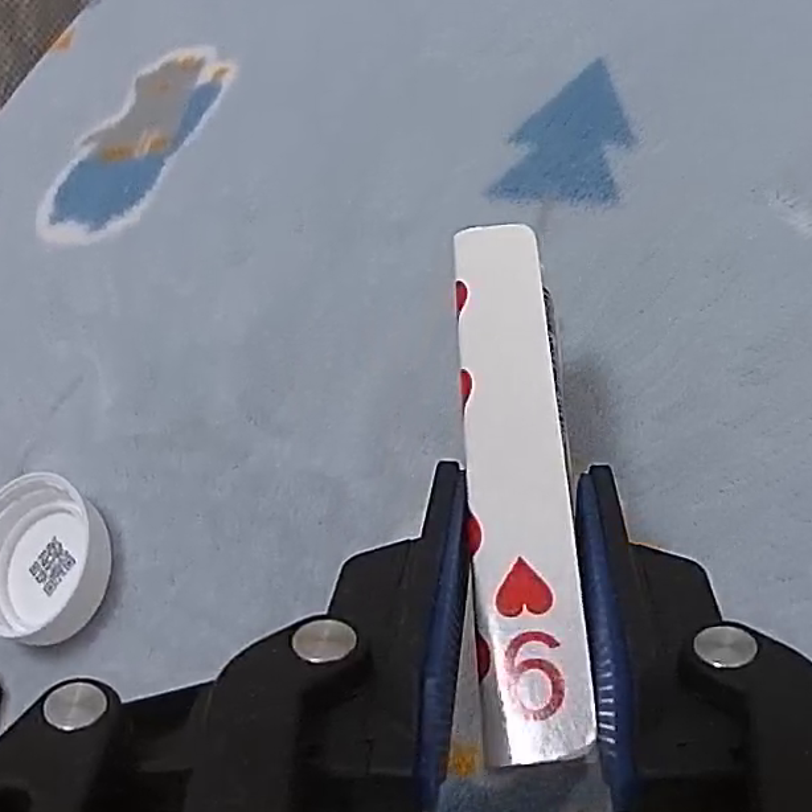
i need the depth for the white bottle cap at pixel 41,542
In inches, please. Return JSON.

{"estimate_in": 6.4}

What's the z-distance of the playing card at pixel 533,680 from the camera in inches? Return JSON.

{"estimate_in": 3.6}

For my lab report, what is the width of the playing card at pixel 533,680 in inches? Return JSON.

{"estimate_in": 0.5}

